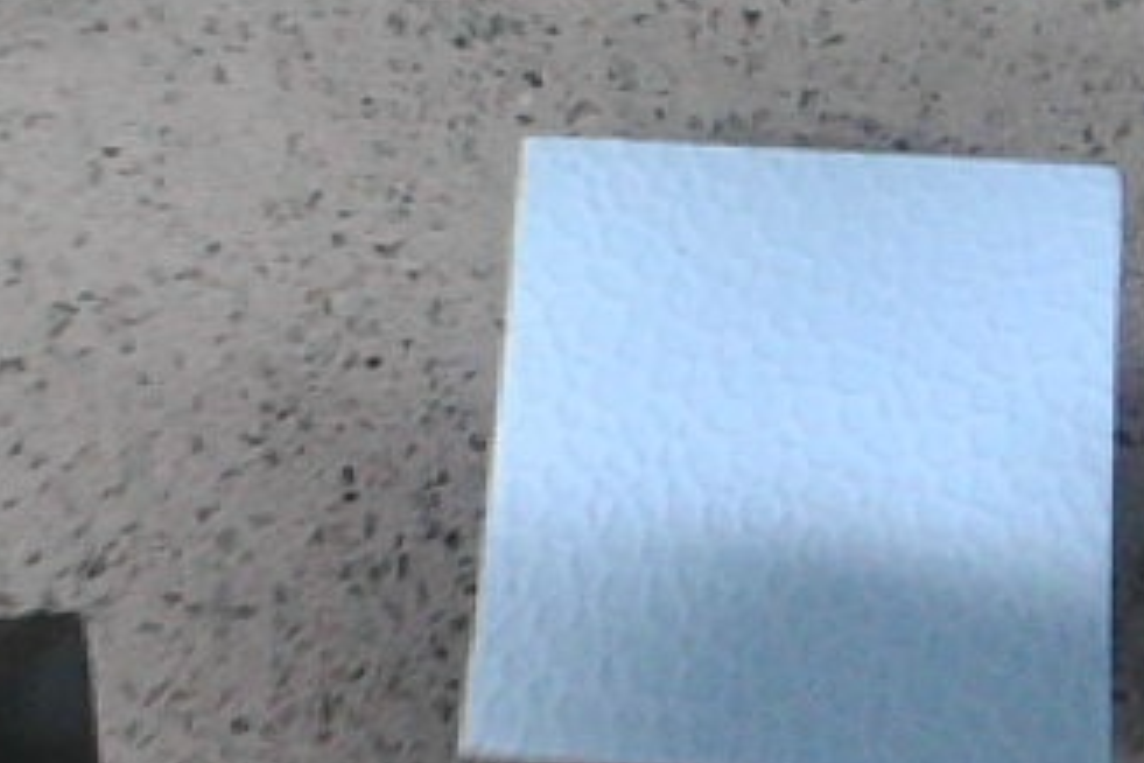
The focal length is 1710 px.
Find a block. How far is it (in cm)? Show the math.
Position in the image: (802, 502)
Endpoints: (495, 452), (1110, 486)
Span in the image = sqrt((1110 - 495)**2 + (486 - 452)**2) = 616 px
Actual span ~ 5.9 cm
Depth = focal length * actual span / span in the image = 1710 * 5.9 / 616 = 16.4 cm
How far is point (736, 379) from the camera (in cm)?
16.7
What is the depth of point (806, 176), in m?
0.17
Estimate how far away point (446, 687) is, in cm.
22.3
